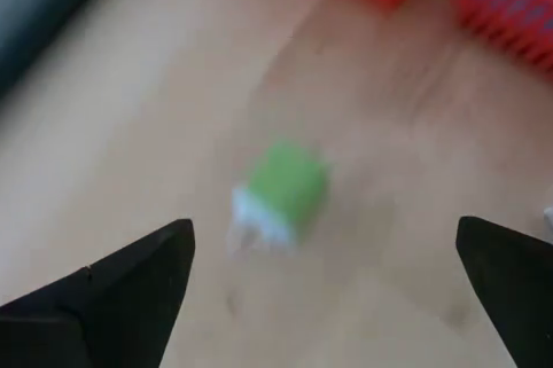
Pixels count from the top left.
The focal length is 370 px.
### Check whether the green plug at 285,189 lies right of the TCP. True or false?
false

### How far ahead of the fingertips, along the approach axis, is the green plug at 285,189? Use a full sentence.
Looking down the gripper's axis, the fingertips are behind the green plug at 285,189 by 0.06 meters.

